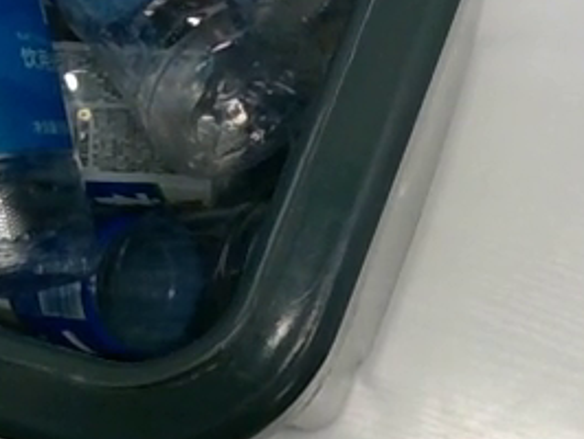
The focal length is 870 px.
From the viewpoint of this photo, the point at column 326, row 31 is 312 mm away.
In this image, the point at column 257, row 165 is behind the point at column 315, row 110 by roughly 189 mm.
Comparing how far the point at column 319, row 148 and the point at column 25, row 143 are from the camera, the farther is the point at column 25, row 143.
The point at column 75, row 385 and the point at column 108, row 91 differ in depth, and the closer of them is the point at column 75, row 385.
